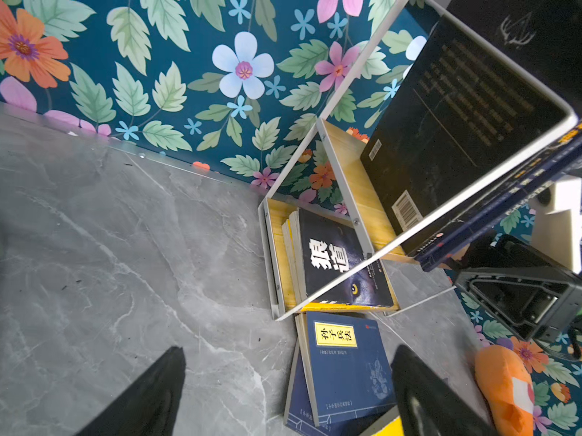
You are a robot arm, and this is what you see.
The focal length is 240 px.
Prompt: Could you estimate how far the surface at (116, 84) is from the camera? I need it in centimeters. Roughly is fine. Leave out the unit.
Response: 35

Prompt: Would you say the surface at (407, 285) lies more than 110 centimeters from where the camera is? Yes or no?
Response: No

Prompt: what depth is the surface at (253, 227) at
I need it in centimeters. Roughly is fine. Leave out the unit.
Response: 45

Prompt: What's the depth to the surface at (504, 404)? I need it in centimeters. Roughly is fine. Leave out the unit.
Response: 51

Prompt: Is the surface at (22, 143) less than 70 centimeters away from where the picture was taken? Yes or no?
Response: Yes

